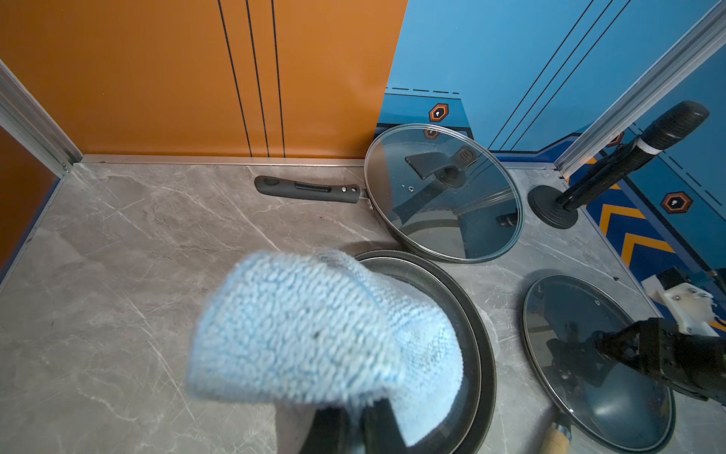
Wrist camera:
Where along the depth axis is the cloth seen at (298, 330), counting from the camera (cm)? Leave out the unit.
7.1
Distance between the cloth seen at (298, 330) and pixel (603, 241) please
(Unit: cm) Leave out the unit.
79.5
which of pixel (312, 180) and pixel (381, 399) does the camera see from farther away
pixel (312, 180)
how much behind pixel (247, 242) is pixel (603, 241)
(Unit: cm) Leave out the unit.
14.7
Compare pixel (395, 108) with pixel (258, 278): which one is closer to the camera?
pixel (258, 278)
